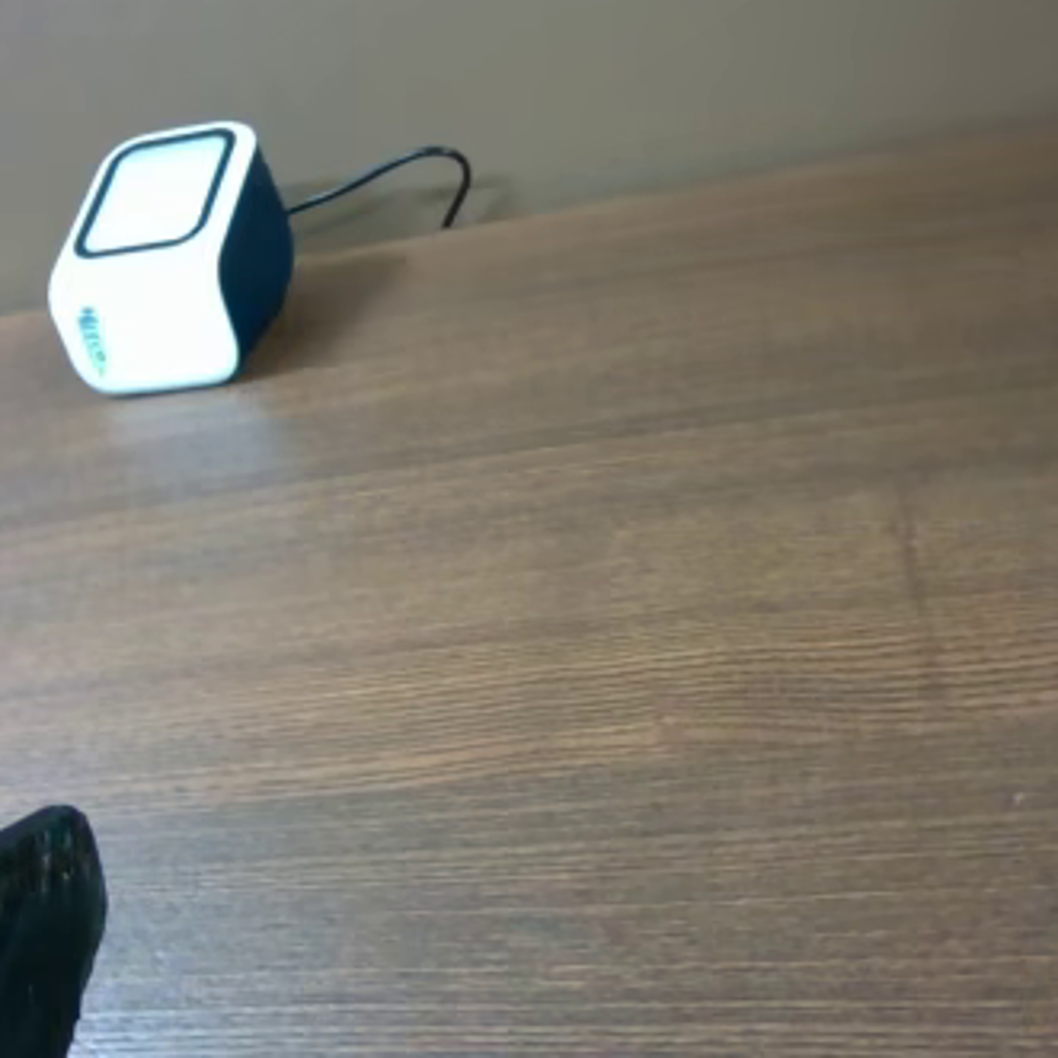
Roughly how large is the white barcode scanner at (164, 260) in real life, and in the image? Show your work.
True size ≈ 11.4 cm
Edge pixels: (51, 278), (292, 241)
Size in pixels = sqrt((292 - 51)^2 + (278 - 241)^2) = 244 px
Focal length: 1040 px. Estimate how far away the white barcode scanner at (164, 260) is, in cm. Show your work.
Depth = focal length * true size / size in pixels = 1040 * 11.4 / 244 = 48.6 cm
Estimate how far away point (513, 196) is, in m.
0.596
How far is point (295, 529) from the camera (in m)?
0.388
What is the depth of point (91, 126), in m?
0.576
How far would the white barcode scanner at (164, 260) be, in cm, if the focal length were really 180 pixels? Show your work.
Depth = focal length * true size / size in pixels = 180 * 11.4 / 244 = 8.4 cm
